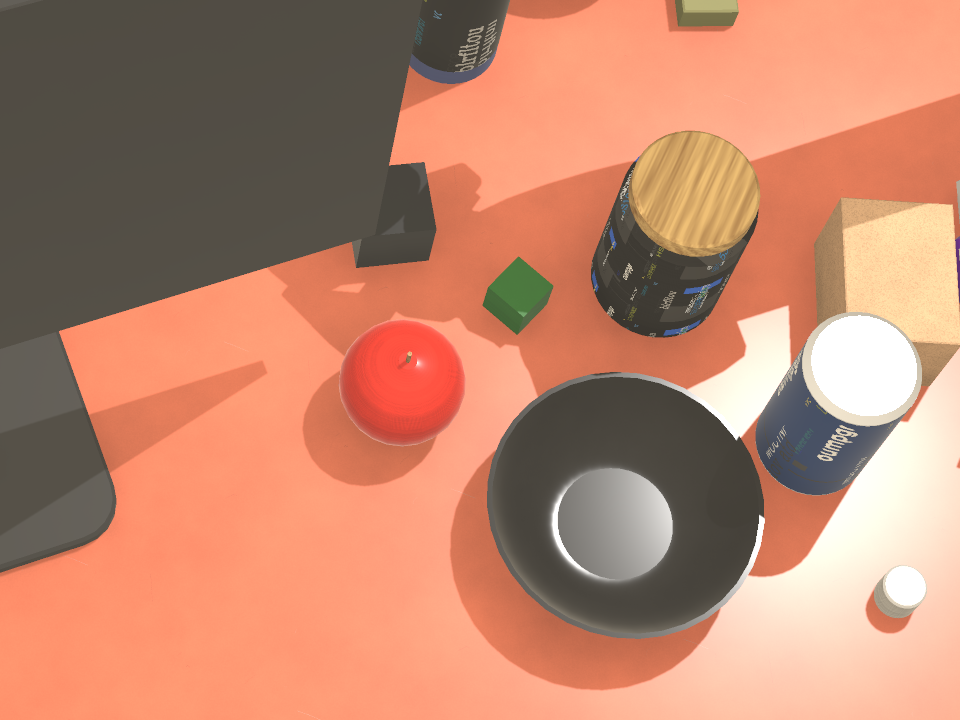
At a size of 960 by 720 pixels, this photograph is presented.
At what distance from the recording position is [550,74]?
5.096 ft

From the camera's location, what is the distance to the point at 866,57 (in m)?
1.58

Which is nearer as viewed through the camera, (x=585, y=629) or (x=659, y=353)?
(x=585, y=629)

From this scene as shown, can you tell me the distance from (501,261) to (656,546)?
7.64 inches

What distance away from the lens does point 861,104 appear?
157.2cm

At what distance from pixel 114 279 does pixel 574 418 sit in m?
0.29

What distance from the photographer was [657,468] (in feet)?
4.79

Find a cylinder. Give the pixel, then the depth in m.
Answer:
(900,591), 1.432 m

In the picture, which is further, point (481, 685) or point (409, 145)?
point (409, 145)

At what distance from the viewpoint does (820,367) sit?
4.484 feet

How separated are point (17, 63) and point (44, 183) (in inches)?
4.66

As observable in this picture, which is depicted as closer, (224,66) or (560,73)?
(224,66)

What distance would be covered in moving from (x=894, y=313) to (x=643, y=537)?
190 mm

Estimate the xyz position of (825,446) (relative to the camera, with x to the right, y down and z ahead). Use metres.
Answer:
(0.189, 0.047, 1.398)

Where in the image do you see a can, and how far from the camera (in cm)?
[838,403], 136.0 cm

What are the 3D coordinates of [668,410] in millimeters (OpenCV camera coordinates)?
(107, 29, 1450)

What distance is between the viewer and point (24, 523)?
1397 mm

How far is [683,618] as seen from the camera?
1399 mm

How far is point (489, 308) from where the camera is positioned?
148.6cm
